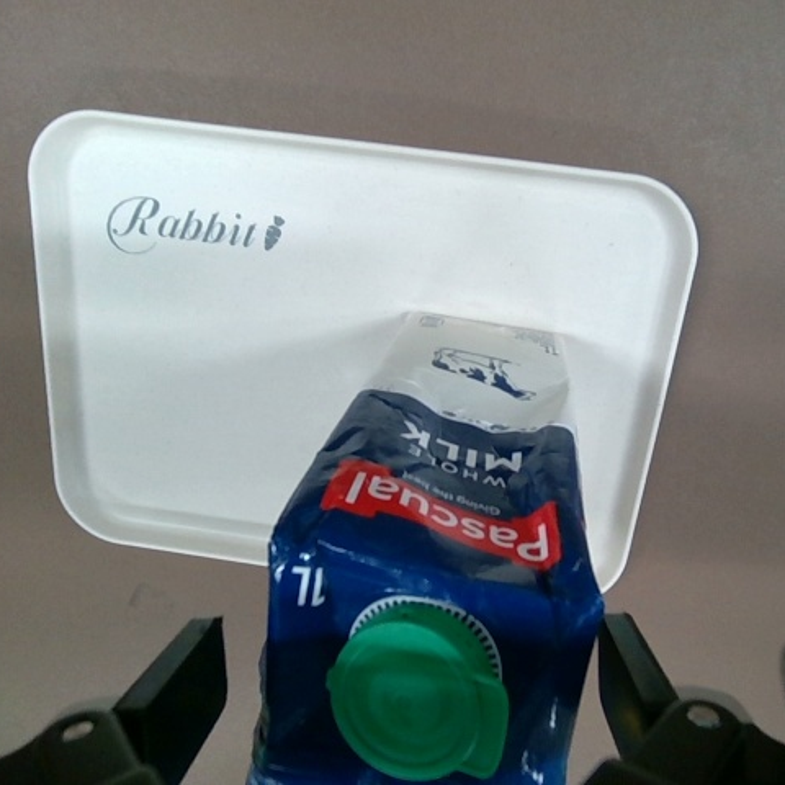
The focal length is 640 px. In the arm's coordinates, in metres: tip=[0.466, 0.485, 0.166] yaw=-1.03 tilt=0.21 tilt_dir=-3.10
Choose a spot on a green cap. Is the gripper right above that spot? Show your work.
Green cap: pixel (419, 699)
Where the gripper would land: (412, 625)
Offset right in the image: about 0.009 m
Offset up in the image: about 0.017 m, ignoring height (the point only appears below the landing spot because of the viewpoint)
Image right, in the arm's axes = (cos(yaw), sin(yaw)) = (cos(-1.03), sin(-1.03)) = (0.515, -0.857)
Image up, in the arm's axes = (-sin(yaw), cos(yaw)) = (0.857, 0.515)
Move = offset right * image right + offset up * image up = 0.009 * (0.515, -0.857) + 0.017 * (0.857, 0.515) = (0.019, 0.001) m
Target = tip + move = (0.466, 0.485) + (0.019, 0.001) = (0.485, 0.486) m
Length of the move = sqrt(0.019^2 + 0.001^2) = 0.019 m
Lined up (within 0.02 m)? 0.019 < 0.02, so yes
